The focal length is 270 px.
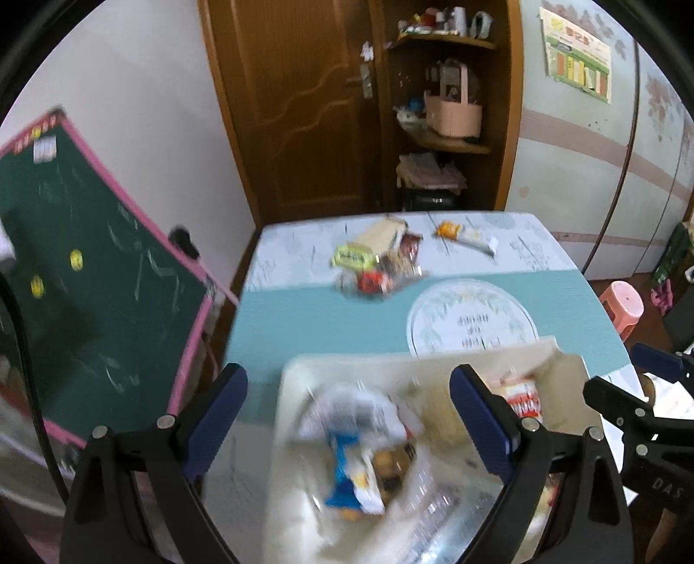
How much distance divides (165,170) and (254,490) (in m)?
1.056

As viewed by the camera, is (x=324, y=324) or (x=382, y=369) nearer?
(x=382, y=369)

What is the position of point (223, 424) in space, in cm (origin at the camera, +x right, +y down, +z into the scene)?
(-4.4, 4.8, 8.2)

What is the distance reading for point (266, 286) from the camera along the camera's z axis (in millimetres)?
442

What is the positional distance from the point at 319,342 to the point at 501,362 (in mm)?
231

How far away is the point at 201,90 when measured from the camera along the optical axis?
87.0cm

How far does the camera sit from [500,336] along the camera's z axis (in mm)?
325

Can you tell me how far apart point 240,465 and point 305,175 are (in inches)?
59.24

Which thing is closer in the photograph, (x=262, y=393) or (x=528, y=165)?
(x=262, y=393)

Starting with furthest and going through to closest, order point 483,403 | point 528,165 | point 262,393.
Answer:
point 528,165 > point 262,393 > point 483,403

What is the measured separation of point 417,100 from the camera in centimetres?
103.8

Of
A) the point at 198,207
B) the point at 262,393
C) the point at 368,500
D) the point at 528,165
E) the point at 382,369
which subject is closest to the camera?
the point at 368,500

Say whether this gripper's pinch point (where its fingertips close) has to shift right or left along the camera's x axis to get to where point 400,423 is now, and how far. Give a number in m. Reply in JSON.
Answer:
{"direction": "right", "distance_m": 0.047}

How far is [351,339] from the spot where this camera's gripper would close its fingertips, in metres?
0.225

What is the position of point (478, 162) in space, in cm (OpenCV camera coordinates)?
(54.8, -54.2, 90.3)

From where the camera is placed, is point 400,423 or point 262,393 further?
point 262,393

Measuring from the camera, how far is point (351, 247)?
1.524 ft

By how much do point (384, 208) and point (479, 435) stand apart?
162.1cm

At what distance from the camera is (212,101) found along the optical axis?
0.988m

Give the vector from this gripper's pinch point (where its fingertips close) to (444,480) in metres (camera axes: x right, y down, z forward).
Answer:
(0.080, 0.114, 0.034)

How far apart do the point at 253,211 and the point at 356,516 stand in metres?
1.710

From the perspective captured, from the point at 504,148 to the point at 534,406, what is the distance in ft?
2.751

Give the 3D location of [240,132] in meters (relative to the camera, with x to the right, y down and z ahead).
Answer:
(-0.589, -0.909, 1.223)

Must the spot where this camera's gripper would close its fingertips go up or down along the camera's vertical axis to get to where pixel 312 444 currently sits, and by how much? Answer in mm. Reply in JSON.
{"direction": "down", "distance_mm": 102}

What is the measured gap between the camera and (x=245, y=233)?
1.530m

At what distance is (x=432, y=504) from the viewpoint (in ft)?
0.505

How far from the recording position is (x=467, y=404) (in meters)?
0.088
